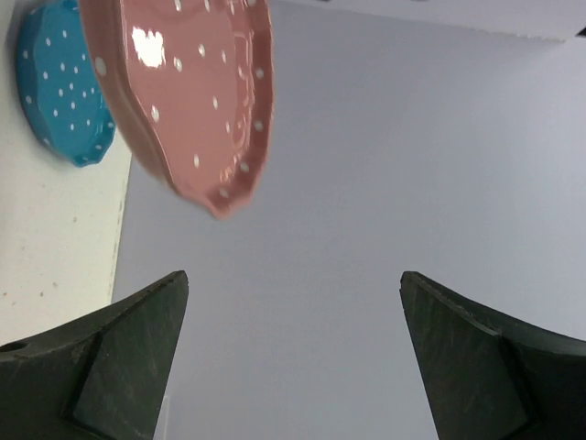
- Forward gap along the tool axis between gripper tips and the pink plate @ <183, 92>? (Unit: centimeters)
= 11.6
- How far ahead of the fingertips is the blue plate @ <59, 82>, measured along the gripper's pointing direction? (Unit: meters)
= 0.317
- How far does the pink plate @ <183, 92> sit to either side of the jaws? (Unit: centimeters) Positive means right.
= -6.4
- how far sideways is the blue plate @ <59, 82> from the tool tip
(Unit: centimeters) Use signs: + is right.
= -27.1
